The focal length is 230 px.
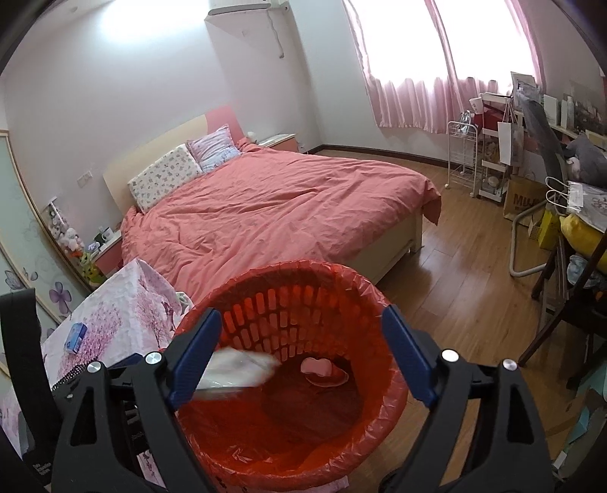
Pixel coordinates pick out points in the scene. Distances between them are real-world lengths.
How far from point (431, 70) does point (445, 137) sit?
2.100 feet

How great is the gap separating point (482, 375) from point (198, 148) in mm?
2346

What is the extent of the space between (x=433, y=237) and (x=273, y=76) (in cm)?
245.8

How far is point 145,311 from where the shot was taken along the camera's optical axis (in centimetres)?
32.9

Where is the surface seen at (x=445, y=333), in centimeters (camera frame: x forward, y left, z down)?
(80.0, -59.7, 36.0)

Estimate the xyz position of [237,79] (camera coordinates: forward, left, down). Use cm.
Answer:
(198.4, 71.1, -183.2)

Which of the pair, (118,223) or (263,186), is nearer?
(263,186)

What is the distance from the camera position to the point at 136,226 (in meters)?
1.428

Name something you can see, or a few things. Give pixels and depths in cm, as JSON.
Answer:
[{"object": "pink scrap", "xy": [321, 368], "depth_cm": 35.2}]

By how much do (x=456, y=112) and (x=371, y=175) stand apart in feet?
4.258

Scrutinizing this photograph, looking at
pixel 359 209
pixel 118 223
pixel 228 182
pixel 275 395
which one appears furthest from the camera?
pixel 118 223

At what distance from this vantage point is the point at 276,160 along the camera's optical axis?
1.575 metres

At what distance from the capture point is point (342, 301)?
0.940 feet

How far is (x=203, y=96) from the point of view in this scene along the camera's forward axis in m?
1.860

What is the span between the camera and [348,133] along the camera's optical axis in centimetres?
255.3

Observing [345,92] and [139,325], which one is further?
[345,92]

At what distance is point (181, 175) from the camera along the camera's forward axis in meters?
1.794

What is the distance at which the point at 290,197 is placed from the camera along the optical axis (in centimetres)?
106.0
